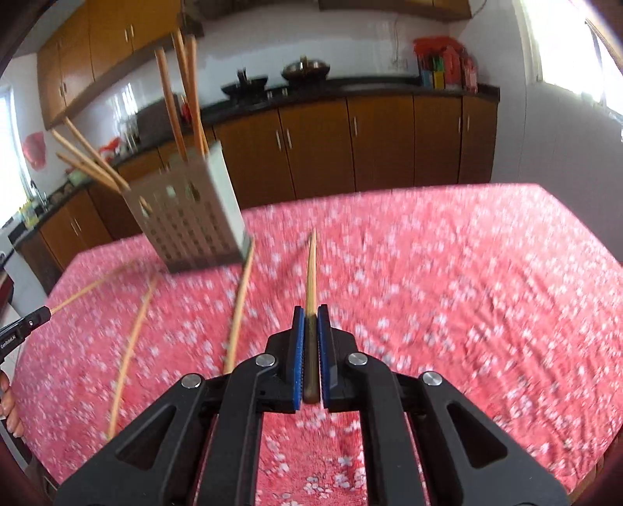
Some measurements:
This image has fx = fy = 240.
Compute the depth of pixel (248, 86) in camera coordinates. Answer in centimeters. I'd say 112.4 cm.
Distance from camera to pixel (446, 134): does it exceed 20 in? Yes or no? yes
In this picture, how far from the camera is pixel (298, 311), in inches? Depth: 4.4 in.
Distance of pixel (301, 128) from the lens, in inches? It's roughly 46.8 in from the lens.
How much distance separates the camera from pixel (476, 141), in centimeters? Close to 125.4 cm.
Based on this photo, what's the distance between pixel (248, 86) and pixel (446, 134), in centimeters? Looks like 126.0 cm.
